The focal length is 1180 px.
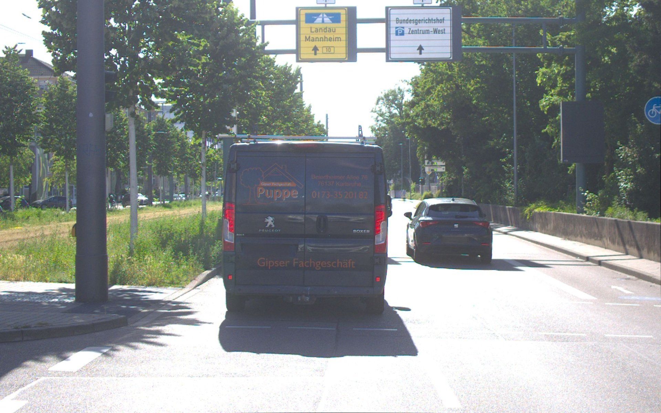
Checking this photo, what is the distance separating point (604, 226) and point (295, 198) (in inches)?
778

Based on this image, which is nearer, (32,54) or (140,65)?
(140,65)

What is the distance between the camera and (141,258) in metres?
19.5

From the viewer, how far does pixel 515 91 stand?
56.5 metres

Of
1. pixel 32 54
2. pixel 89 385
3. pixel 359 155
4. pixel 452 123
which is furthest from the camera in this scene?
pixel 452 123

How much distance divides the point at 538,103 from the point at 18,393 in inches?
1880

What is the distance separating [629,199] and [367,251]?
769 inches

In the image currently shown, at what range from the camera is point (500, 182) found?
65.9m

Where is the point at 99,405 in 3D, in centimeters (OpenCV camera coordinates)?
(-166, 146, 854)

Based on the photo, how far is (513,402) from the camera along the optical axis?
8849 mm

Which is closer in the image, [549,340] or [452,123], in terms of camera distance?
[549,340]

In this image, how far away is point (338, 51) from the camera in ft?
120

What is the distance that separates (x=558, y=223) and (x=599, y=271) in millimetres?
15368

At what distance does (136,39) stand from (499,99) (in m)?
37.1

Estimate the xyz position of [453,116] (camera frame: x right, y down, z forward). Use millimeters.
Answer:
(7906, -5409, 74579)

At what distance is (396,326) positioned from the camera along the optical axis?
45.3 feet

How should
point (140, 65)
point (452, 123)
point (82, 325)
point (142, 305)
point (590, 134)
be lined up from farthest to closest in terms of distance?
point (452, 123) > point (590, 134) > point (140, 65) > point (142, 305) > point (82, 325)

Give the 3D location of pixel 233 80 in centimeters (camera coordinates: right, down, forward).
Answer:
(-248, -318, 3090)

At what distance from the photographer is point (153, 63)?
2069 centimetres

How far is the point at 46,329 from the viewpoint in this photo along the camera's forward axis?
39.5 feet

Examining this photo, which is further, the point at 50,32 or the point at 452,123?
the point at 452,123

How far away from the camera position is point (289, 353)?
37.2ft

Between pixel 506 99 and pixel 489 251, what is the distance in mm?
31053
